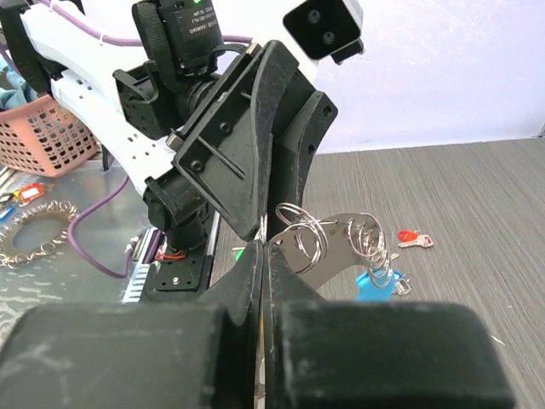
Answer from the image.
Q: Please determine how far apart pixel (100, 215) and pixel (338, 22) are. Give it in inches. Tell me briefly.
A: In the real scene, pixel (100, 215) and pixel (338, 22) are separated by 23.7 inches, point to point.
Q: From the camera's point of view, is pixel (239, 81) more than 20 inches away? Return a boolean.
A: false
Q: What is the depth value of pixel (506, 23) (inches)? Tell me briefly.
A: Pixel (506, 23) sits 23.9 inches from the camera.
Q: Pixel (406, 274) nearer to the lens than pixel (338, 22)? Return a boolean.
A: false
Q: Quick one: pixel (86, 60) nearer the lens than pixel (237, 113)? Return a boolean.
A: false
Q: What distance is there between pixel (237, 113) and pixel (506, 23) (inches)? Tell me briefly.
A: The distance from pixel (237, 113) to pixel (506, 23) is 26.3 inches.
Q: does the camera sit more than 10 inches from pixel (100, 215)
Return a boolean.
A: true
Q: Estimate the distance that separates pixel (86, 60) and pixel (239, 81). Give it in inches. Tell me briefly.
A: The real-world distance between pixel (86, 60) and pixel (239, 81) is approximately 10.4 inches.
